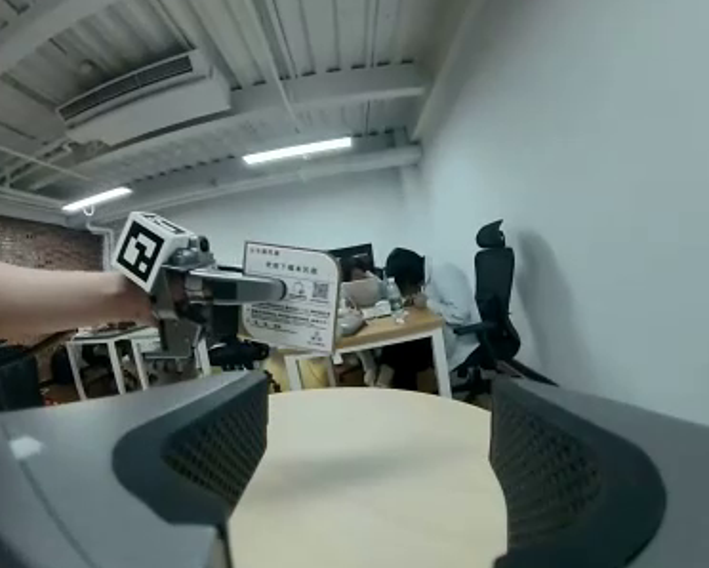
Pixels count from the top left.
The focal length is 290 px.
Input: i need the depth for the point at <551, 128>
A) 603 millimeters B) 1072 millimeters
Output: B) 1072 millimeters
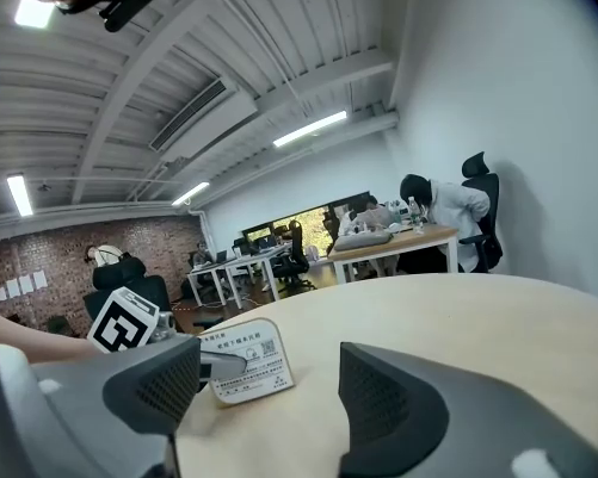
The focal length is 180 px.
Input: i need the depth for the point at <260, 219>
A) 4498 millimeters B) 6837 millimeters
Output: A) 4498 millimeters
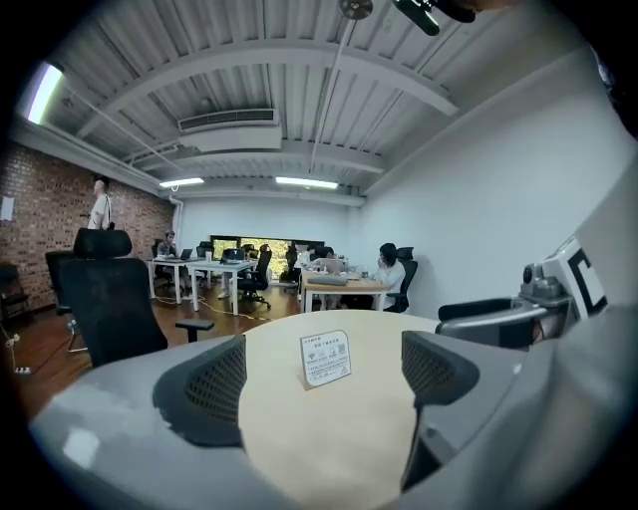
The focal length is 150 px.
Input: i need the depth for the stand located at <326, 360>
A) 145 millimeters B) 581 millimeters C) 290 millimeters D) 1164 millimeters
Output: C) 290 millimeters
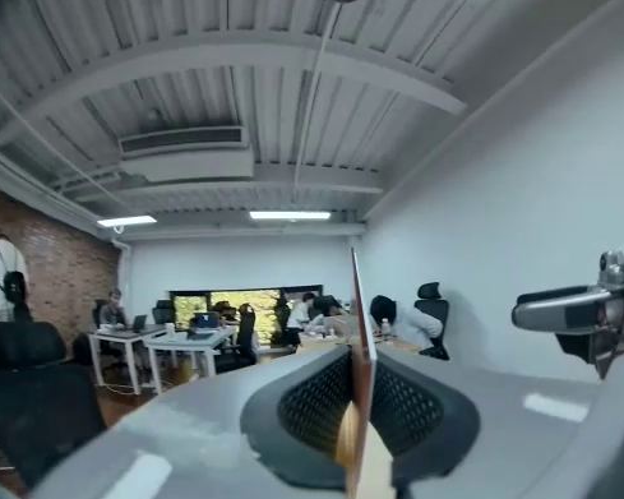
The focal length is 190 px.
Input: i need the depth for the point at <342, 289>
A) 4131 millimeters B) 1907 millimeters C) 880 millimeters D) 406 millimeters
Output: A) 4131 millimeters
